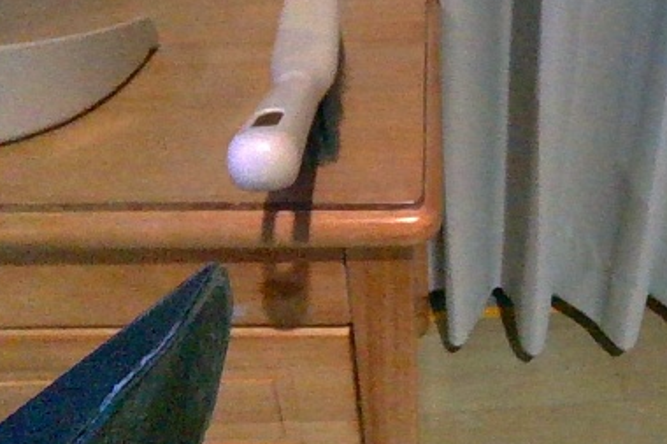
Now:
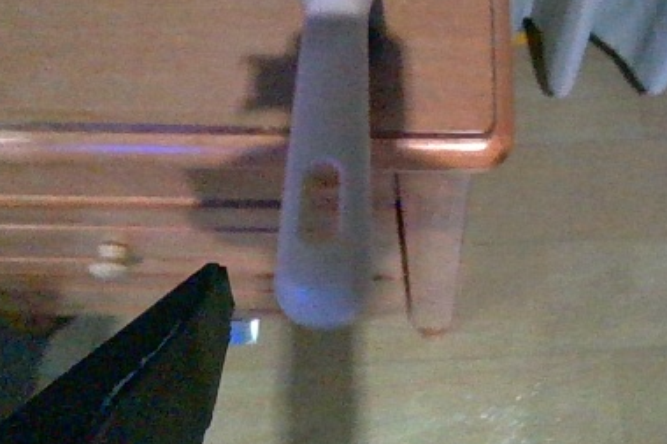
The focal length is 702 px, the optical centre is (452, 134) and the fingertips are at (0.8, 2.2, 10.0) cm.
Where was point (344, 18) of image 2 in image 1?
[299, 79]
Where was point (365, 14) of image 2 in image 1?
[317, 86]
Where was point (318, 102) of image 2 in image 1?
[273, 101]
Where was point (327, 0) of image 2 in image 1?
[289, 74]
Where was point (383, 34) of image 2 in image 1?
[339, 152]
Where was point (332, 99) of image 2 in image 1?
[284, 101]
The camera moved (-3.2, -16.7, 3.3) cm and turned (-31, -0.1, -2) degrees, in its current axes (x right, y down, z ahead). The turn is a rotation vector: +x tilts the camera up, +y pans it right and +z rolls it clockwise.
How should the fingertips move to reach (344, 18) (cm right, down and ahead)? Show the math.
Same point in image 1: (299, 79)
Lens distortion: small
With the camera's turn undone = (299, 79) rotated by (31, 0.1, 2) degrees = (276, -374)
Parallax in y = -374 - 18 = -392 px
Pixels from centre = -374 - 134 = -508 px
Depth = (focal length · move down - pixels from centre · move ahead) / parallax = (702 · (-16.7) - (-508) · 3.3) / (-392) = (-11723.4 - (-1676.4)) / (-392) = -10047 / (-392) = 25.6 cm
Right of the camera = (x - centre x) · depth / focal length = (344 - 452) · 25.6 / 702 = -3.9 cm
Down from the camera = (y - centre y) · depth / focal length = (18 - 134) · 25.6 / 702 = -4.2 cm
Offset = (right, down, depth) - fingertips = (-3.9, -4.2, 25.6) - (0.8, 2.2, 10.0) = (-4.7, -6.4, 15.6) cm
Would the fingertips close on that exact spot? no
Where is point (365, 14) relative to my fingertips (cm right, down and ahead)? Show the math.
Same point in image 1: (317, 86)
Lens distortion: small
With the camera's turn undone = (317, 86) rotated by (31, 0.1, 2) degrees = (299, -362)
Parallax in y = -362 - 14 = -376 px
Pixels from centre = -362 - 134 = -496 px
Depth = (focal length · move down - pixels from centre · move ahead) / parallax = (702 · (-16.7) - (-496) · 3.3) / (-376) = (-11723.4 - (-1636.8)) / (-376) = -10086.6 / (-376) = 26.8 cm
Right of the camera = (x - centre x) · depth / focal length = (365 - 452) · 26.8 / 702 = -3.3 cm
Down from the camera = (y - centre y) · depth / focal length = (14 - 134) · 26.8 / 702 = -4.6 cm
Offset = (right, down, depth) - fingertips = (-3.3, -4.6, 26.8) - (0.8, 2.2, 10.0) = (-4.1, -6.8, 16.8) cm
Would the fingertips close on that exact spot? no
